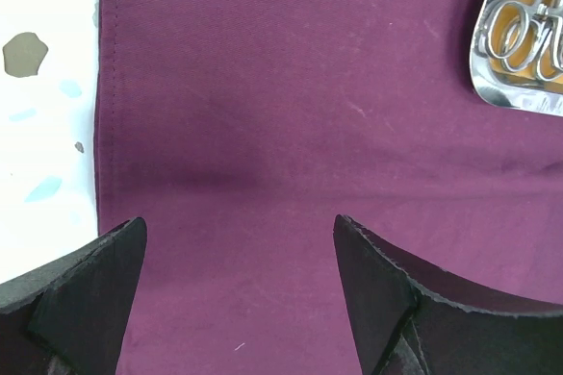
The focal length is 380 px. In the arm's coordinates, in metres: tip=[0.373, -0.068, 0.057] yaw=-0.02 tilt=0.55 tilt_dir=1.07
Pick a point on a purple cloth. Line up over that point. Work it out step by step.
Purple cloth: pixel (286, 88)
Where the gripper would land: (221, 180)
Offset right in the image ≈ 0.032 m
Offset up in the image ≈ 0.044 m
Image right, in the arm's axes = (cos(yaw), sin(yaw)) = (cos(-0.02), sin(-0.02)) = (1.000, -0.020)
Image up, in the arm's axes = (-sin(yaw), cos(yaw)) = (0.020, 1.000)
Move = offset right × image right + offset up × image up = 0.032 × (1.000, -0.020) + 0.044 × (0.020, 1.000) = (0.033, 0.043) m
Goal = tip + move = (0.373, -0.068) + (0.033, 0.043) = (0.406, -0.025) m
Distance to move = √(0.033² + 0.043²) = 0.054 m
Lined up to begin with (within 0.02 m)? 0.054 ≥ 0.02, so no
